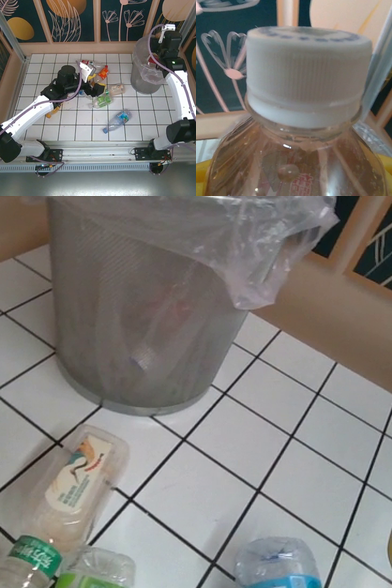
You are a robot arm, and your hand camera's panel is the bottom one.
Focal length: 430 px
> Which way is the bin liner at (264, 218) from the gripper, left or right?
I'm going with right.
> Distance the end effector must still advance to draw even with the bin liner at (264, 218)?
Something like 0.252 m.
